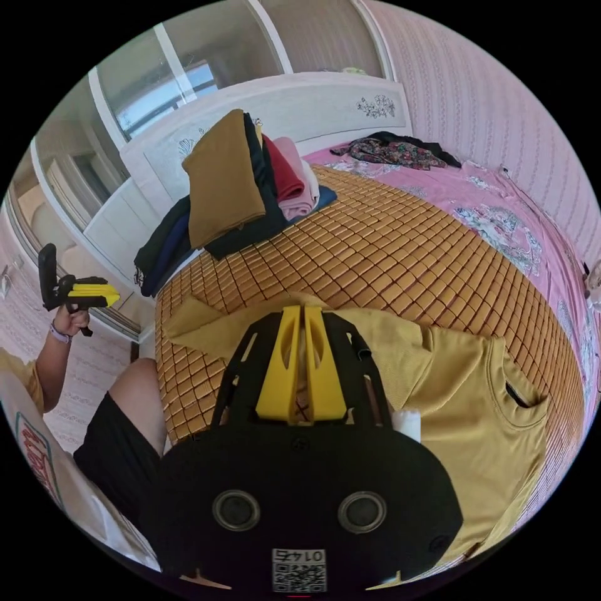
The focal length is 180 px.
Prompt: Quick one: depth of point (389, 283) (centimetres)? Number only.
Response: 27.1

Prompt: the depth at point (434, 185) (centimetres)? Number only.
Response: 40.7

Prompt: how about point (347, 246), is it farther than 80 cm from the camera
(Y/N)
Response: N.

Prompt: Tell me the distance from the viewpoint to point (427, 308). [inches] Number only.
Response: 9.2

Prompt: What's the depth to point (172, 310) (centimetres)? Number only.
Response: 37.3

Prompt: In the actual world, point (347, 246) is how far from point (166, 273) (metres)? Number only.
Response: 0.506

